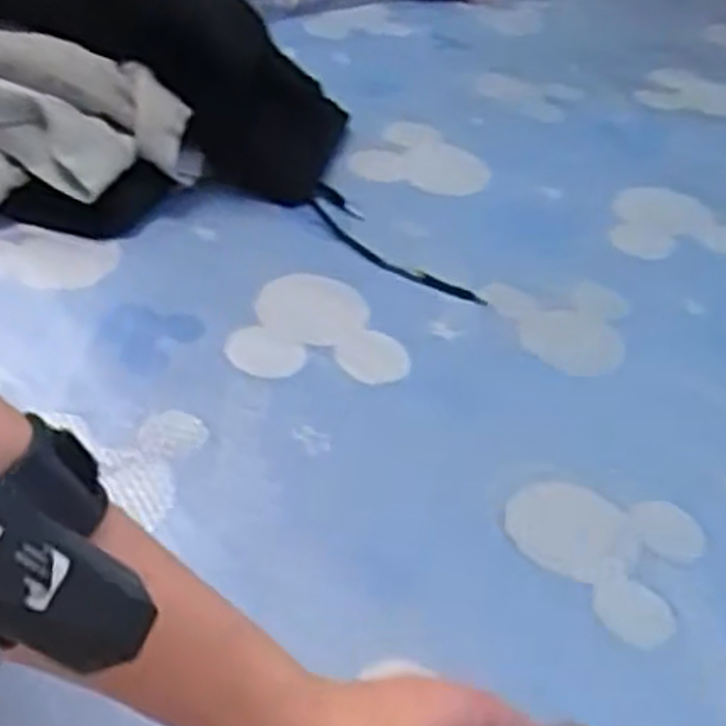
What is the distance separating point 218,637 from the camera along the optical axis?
36.4 cm

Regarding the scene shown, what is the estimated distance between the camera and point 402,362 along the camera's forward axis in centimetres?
75.5

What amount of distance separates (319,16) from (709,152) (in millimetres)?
488

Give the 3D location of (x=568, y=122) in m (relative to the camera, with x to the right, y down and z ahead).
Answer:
(0.215, -0.256, 1.099)

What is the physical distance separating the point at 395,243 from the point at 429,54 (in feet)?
1.305

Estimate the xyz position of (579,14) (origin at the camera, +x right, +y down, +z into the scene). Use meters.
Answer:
(0.277, -0.450, 1.337)

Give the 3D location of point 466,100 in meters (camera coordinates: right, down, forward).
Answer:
(0.108, -0.280, 1.095)

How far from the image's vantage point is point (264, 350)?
2.458 feet

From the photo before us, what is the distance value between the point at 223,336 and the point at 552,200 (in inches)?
14.99

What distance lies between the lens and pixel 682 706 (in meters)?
0.555

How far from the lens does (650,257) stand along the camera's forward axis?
0.914 metres

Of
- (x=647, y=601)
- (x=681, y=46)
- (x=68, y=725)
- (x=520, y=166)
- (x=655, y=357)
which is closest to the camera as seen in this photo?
(x=68, y=725)

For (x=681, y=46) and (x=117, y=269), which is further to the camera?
(x=681, y=46)

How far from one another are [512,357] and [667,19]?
2.575ft

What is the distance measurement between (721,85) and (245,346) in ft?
2.369

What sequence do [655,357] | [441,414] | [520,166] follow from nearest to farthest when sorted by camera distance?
[441,414]
[655,357]
[520,166]

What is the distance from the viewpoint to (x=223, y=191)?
0.899 meters

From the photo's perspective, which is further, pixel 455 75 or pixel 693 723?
pixel 455 75

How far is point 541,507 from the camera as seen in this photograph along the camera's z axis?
664 mm

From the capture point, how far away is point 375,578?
1.946 ft

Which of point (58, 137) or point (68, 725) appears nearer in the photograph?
point (68, 725)

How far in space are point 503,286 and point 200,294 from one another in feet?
0.817

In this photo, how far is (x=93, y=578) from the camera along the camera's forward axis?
11.02 inches
